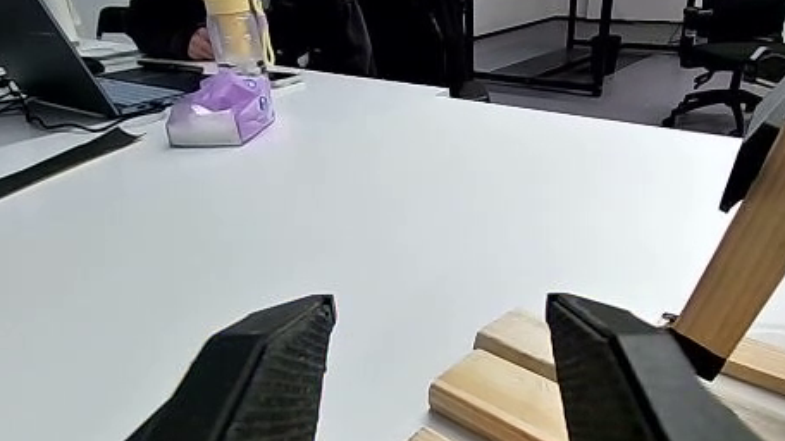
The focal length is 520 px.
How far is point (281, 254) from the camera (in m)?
0.41
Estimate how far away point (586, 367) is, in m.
0.08
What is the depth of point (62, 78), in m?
0.77
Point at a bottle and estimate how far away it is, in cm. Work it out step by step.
Location: (238, 40)
Edge pixels: (207, 29), (255, 15)
Apparent span = √((255 − 207)² + (29 − 15)²) = 50 px
Physical span ≈ 7.5 cm
Distance = focal length × physical span / apparent span = 520 × 7.5 / 50 = 78.0 cm
